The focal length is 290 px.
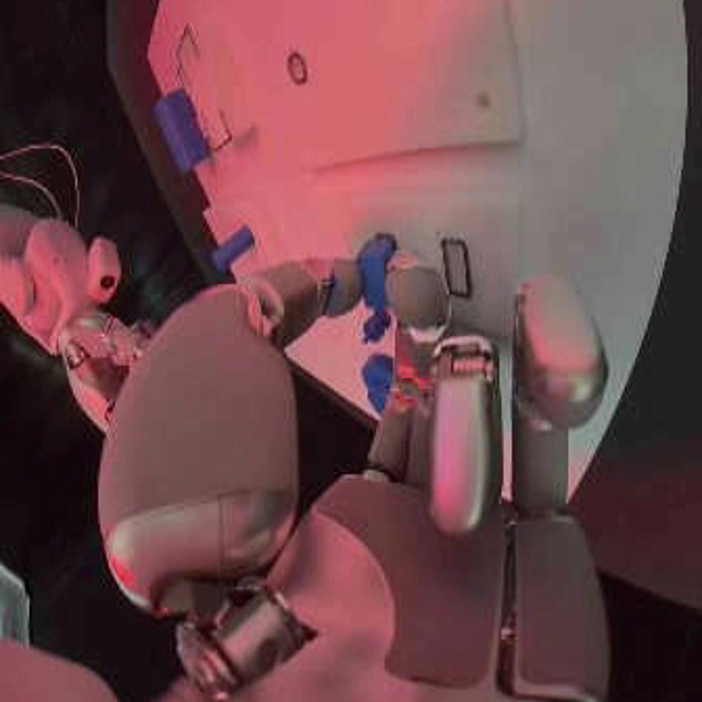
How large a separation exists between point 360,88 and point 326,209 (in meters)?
0.071

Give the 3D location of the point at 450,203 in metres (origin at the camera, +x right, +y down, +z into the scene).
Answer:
(0.039, -0.046, 0.100)

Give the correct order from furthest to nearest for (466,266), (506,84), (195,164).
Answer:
(195,164), (466,266), (506,84)

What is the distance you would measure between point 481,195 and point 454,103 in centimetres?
2.9

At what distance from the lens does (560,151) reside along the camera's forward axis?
0.206 ft

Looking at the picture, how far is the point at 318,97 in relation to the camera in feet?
0.344

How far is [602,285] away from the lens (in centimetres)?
7.6

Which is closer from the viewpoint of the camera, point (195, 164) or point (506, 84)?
point (506, 84)

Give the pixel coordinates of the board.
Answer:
[456,3]

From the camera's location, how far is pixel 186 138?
0.195 m

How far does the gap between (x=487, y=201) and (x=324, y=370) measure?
28.9 centimetres

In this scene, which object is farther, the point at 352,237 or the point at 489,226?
the point at 352,237

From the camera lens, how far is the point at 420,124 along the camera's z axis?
0.084 metres

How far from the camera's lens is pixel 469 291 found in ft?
0.380

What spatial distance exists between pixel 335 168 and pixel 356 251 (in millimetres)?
40

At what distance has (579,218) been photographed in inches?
2.76

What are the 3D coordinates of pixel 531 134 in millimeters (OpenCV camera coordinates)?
(57, -53, 66)

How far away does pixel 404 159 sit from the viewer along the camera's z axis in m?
0.104
